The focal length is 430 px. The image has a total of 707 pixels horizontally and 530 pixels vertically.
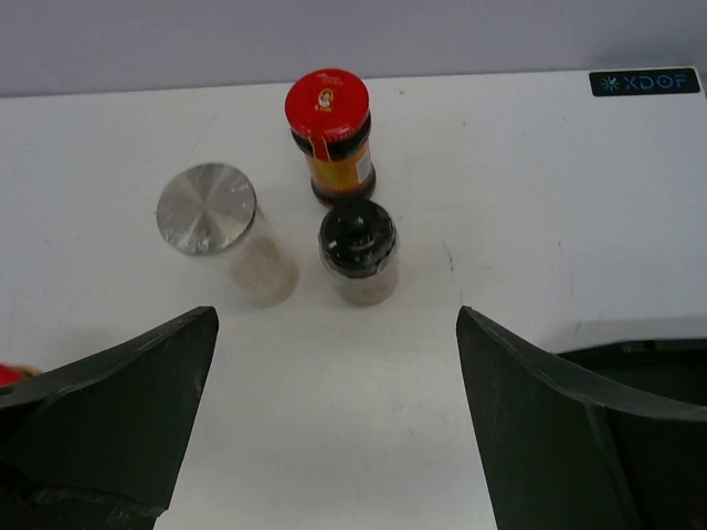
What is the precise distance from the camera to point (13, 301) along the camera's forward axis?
44.9 cm

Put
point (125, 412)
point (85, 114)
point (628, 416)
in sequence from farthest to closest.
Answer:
point (85, 114) > point (125, 412) > point (628, 416)

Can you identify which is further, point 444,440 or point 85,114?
point 85,114

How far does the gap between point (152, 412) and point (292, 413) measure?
295 mm

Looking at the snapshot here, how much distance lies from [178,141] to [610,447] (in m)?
0.524

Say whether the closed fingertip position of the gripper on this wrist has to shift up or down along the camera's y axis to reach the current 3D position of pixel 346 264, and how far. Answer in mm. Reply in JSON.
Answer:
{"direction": "up", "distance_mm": 22}

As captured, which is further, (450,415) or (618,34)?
(618,34)

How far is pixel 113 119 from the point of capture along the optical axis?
1.689 ft

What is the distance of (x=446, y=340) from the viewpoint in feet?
1.295

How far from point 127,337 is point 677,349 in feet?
1.589

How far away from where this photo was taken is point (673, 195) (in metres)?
0.420

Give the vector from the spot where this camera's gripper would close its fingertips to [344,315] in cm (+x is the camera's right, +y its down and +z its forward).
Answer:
(-0.3, 2.5, 26.2)

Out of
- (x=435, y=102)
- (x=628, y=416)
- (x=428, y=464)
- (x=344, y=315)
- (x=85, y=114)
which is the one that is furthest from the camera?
(x=85, y=114)

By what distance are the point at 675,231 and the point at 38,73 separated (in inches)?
28.17

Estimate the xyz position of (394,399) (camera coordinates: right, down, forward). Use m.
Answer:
(0.036, 0.113, 0.383)

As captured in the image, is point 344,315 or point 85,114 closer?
point 344,315

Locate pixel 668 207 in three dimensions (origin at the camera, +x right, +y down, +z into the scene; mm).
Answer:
(307, -63, 417)

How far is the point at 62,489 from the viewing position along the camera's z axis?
0.243 feet

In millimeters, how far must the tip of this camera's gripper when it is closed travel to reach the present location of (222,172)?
187

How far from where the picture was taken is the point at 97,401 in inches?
3.29

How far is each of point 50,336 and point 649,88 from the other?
2.232 feet

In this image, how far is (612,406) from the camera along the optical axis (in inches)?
2.71

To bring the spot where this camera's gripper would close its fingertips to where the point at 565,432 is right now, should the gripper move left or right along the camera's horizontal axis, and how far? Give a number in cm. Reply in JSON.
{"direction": "right", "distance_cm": 4.4}

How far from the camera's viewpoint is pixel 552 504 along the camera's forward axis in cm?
8.1

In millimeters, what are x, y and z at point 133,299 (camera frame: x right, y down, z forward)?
(-224, 29, 437)

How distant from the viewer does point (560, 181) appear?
43.6 centimetres

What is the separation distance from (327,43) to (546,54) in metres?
0.236
